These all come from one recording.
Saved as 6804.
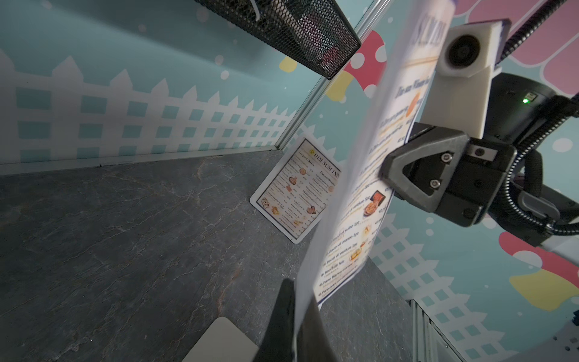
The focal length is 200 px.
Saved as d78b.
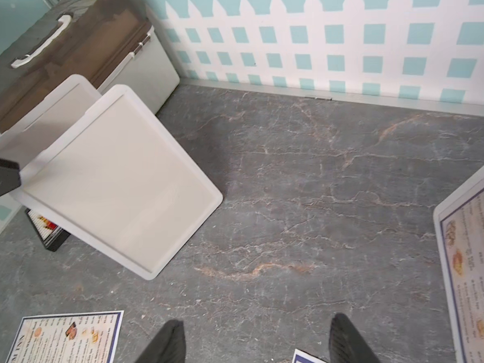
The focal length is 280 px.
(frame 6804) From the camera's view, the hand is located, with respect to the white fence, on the right.
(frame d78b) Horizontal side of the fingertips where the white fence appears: right
